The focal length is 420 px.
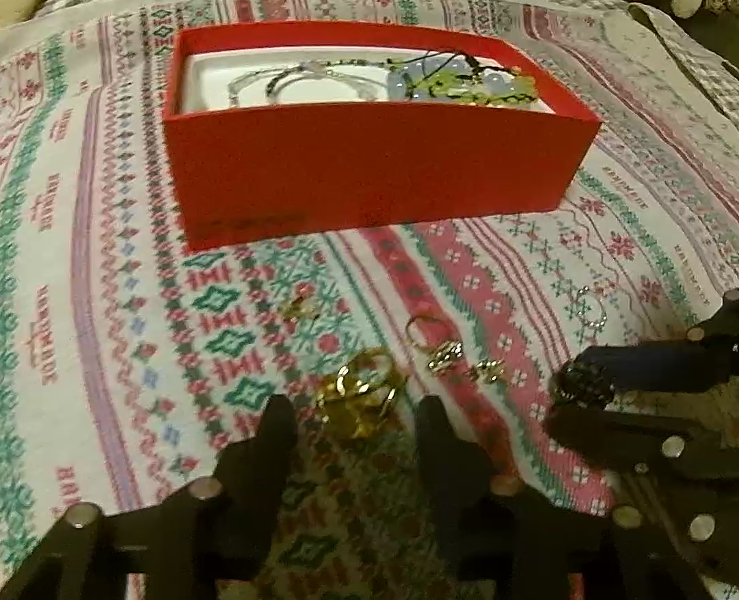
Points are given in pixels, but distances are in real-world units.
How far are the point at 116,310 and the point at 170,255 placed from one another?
30 millimetres

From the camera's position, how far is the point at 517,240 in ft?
0.594

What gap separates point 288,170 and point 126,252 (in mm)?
71

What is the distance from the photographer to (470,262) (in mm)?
172

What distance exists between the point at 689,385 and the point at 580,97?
10.93 inches

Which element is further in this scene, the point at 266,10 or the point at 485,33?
the point at 485,33

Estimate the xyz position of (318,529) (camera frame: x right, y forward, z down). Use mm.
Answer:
(-13, 103, 63)

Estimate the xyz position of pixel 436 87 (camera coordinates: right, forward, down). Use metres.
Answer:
(0.032, 0.175, -0.098)

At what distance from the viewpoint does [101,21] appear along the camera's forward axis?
224 millimetres

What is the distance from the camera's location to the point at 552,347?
15.3cm

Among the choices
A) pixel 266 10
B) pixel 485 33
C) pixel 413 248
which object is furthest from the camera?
pixel 485 33

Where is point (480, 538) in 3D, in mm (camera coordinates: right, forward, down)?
(22, 69, 45)

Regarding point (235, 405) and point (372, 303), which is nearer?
point (235, 405)

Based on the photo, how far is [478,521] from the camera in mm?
73

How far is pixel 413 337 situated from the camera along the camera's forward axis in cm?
14.5

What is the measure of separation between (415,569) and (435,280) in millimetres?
104

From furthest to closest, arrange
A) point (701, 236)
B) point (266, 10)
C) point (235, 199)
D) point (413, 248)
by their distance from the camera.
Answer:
point (266, 10), point (701, 236), point (413, 248), point (235, 199)

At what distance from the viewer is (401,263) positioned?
0.537ft

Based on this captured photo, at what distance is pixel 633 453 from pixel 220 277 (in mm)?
149

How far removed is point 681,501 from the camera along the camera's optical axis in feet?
0.258

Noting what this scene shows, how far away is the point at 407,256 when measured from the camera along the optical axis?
167mm

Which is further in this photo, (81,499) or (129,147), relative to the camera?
(129,147)
